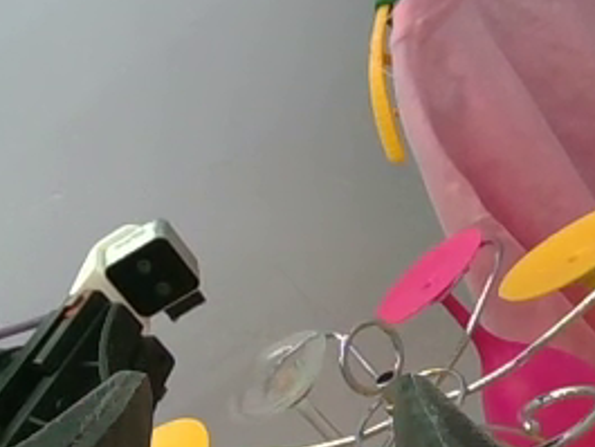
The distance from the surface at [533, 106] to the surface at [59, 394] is fourteen inches.
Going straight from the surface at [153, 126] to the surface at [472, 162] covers fifteen inches.
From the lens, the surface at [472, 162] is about twenty-two inches away.
